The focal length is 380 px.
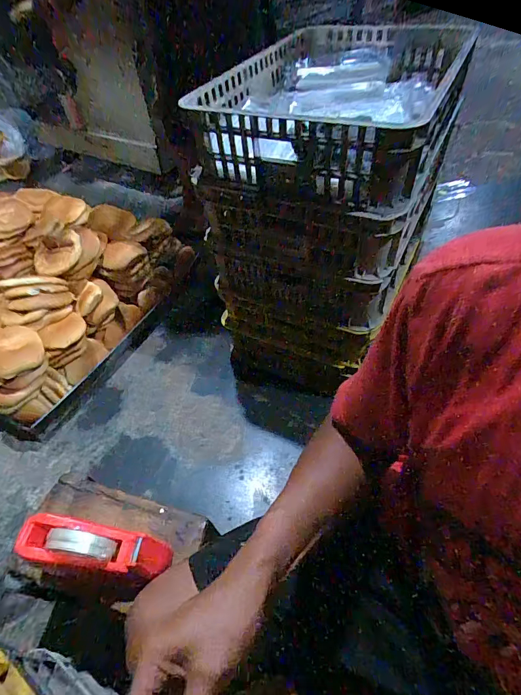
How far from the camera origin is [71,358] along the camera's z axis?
107.4 cm

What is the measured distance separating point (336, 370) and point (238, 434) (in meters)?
0.306

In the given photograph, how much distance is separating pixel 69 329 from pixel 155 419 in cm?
36.4

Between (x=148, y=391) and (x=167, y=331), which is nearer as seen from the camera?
(x=148, y=391)

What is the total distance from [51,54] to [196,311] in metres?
1.808

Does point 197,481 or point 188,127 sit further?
point 197,481

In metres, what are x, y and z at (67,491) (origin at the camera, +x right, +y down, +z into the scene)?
(-0.355, 0.264, 0.694)

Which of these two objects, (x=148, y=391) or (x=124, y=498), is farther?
(x=148, y=391)

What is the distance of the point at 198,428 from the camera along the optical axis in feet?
3.375

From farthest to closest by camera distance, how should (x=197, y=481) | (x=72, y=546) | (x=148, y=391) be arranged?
(x=148, y=391) → (x=197, y=481) → (x=72, y=546)

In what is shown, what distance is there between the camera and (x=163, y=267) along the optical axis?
1253 millimetres

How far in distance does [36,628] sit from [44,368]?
582mm

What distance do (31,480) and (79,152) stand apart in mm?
1954

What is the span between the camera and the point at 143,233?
1.392 m

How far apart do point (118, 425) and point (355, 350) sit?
0.669m

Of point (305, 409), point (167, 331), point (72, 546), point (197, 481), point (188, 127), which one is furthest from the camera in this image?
point (167, 331)

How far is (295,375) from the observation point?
993mm

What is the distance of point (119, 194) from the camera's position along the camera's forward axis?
8.339ft

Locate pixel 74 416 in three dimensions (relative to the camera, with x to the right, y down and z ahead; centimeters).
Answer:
(-53.2, 19.7, 108.0)

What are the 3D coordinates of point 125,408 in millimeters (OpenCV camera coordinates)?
(-388, 176, 1086)

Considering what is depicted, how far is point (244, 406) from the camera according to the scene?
107.4 cm

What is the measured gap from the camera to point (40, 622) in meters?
0.757

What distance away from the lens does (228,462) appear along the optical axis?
946mm
